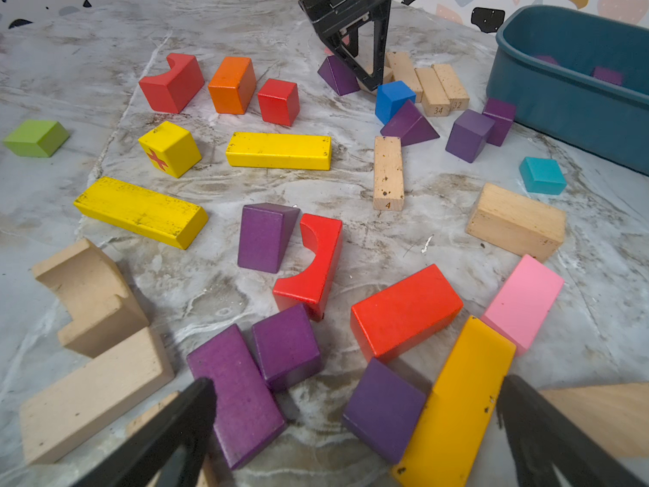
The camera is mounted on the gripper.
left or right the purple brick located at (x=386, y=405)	Right
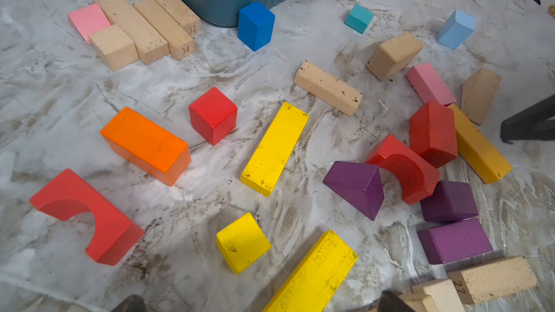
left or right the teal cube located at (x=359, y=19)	Right
